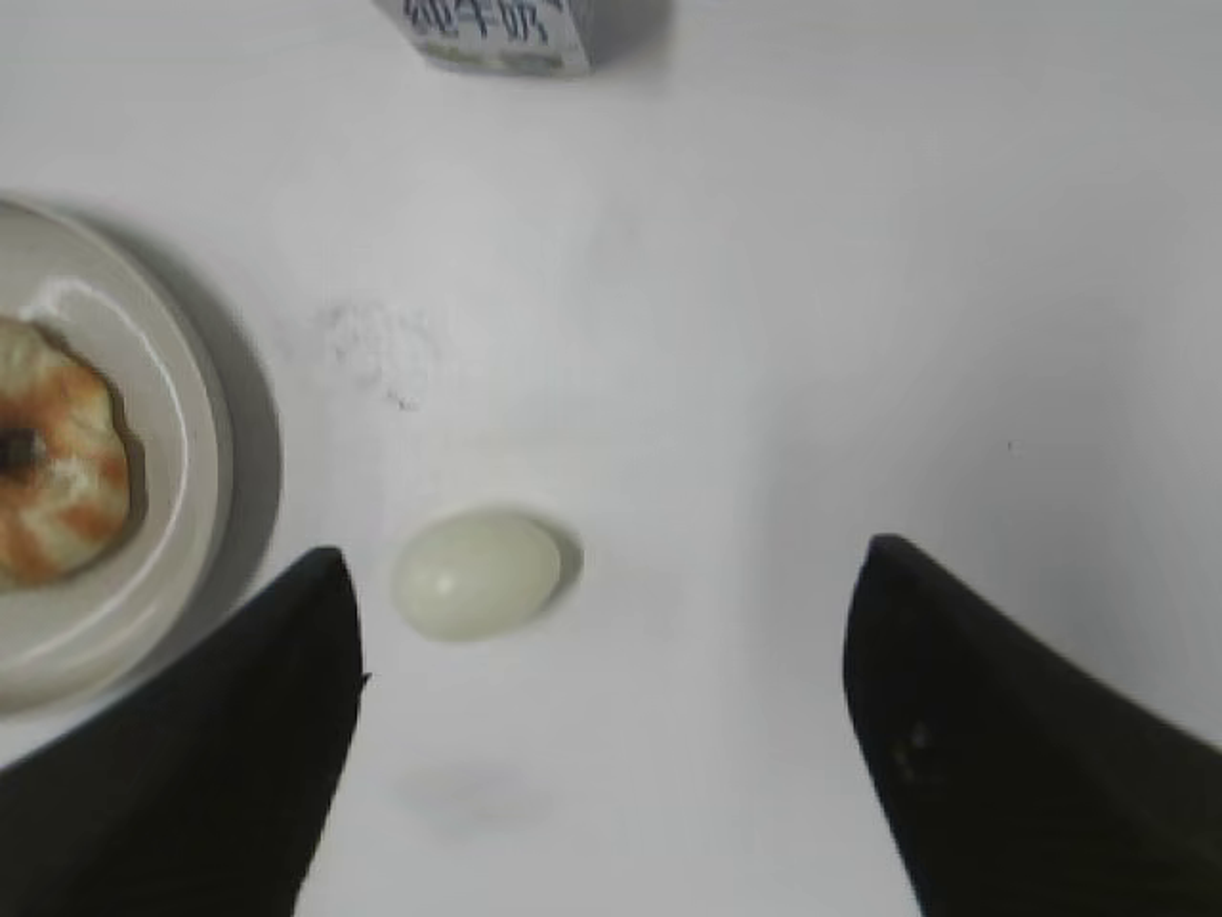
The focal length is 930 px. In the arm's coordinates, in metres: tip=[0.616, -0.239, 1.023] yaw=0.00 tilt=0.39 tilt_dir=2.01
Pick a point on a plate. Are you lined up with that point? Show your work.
Plate: pixel (79, 631)
Going straight down, the gripper lands at: (700, 445)
Error right in the picture ~ -0.239 m
Error up in the picture ~ -0.073 m
Picture right, in the arm's axes = (cos(yaw), sin(yaw)) = (cos(0.00), sin(0.00)) = (1.000, 0.000)
Picture up, in the arm's axes = (-sin(yaw), cos(yaw)) = (0.000, 1.000)
Move = error right * picture right + error up * picture up = -0.239 * (1.000, 0.000) + (-0.073) * (0.000, 1.000) = (-0.239, -0.073) m
New position = tip + move = (0.616, -0.239) + (-0.239, -0.073) = (0.377, -0.312) m
Distance to move = sqrt((-0.239)**2 + (-0.073)**2) = 0.250 m
Lined up (within 0.02 m)? 0.250 >= 0.02, so no
